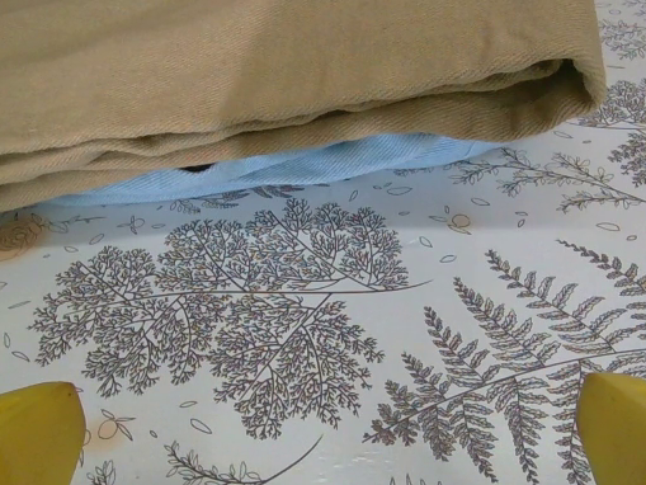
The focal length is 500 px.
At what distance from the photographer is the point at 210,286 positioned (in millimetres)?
206

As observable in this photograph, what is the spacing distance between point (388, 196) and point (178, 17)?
119 mm

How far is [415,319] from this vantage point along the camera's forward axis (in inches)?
7.33

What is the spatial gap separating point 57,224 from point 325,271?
0.450ft

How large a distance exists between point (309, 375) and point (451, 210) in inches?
3.77

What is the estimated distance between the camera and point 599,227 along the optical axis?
0.20m

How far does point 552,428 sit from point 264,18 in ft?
0.57

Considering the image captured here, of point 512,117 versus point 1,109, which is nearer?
point 512,117

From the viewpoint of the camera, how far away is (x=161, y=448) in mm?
166

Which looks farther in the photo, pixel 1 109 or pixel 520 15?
pixel 1 109

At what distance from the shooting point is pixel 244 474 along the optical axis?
0.16m

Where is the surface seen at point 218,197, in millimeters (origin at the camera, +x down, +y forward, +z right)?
(-22, 239, -50)

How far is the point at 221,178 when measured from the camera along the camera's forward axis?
0.21 metres

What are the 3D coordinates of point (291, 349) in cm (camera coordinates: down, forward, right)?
(3.9, 18.4, -1.2)

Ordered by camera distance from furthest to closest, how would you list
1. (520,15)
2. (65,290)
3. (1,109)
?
1. (65,290)
2. (1,109)
3. (520,15)

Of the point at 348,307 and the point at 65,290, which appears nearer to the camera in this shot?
the point at 348,307

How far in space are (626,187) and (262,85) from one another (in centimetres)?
16.3

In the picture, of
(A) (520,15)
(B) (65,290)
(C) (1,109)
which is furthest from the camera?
(B) (65,290)

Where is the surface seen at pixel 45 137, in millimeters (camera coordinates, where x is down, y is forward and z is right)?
(-39, 179, -103)

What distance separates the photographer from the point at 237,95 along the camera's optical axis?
0.17 m

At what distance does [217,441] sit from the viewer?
166mm

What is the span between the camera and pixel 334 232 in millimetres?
217

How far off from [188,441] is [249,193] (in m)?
0.12
